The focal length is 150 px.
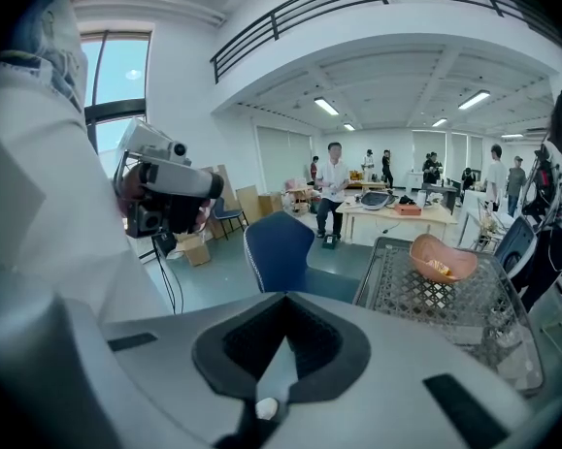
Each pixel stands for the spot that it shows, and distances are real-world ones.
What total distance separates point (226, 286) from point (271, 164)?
346.6cm

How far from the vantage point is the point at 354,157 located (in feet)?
17.800

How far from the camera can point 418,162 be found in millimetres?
4046

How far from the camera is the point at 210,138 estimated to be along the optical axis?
252.8 centimetres

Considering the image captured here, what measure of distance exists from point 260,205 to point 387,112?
16.137 feet

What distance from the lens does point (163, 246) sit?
2067 millimetres

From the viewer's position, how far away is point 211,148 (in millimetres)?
2598

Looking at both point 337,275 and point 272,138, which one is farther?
point 272,138

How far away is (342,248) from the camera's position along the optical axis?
1746 mm

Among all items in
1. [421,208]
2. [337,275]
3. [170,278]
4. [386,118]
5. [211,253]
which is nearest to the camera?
[337,275]

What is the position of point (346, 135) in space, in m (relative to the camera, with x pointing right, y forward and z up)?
(2.719, 5.276, 3.790)

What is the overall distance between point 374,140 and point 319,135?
230.9 cm

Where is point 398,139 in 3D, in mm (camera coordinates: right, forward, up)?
(4553, 4231, 3351)

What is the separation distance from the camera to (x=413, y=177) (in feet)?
13.802

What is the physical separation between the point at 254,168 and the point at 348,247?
114.92 inches

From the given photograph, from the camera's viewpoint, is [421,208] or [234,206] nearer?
[421,208]

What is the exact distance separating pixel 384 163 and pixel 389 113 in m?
1.962

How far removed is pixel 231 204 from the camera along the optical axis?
2.826m

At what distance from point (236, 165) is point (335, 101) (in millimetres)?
2971

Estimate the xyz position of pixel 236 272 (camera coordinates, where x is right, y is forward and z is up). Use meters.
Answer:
(-0.544, 1.701, -0.588)

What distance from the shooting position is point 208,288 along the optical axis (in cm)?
149.5

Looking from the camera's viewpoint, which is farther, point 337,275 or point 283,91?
point 283,91

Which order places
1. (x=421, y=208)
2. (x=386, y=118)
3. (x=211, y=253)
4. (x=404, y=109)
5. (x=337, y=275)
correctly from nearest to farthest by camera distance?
(x=337, y=275) → (x=421, y=208) → (x=211, y=253) → (x=404, y=109) → (x=386, y=118)
